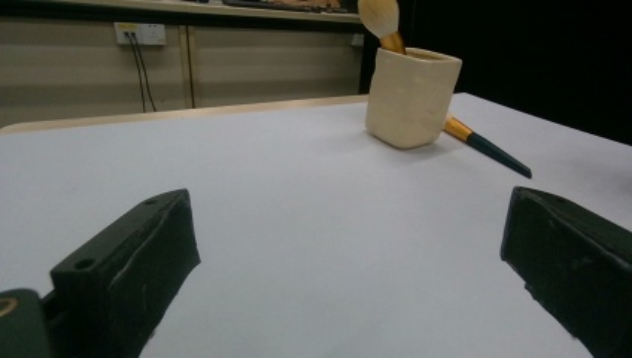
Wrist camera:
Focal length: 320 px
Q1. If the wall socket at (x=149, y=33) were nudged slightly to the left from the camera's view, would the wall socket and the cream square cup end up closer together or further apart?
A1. further apart

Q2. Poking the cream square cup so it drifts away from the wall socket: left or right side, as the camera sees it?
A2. left

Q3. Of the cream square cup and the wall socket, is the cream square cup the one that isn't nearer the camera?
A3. no

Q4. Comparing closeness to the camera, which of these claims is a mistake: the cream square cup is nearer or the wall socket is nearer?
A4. the wall socket is nearer

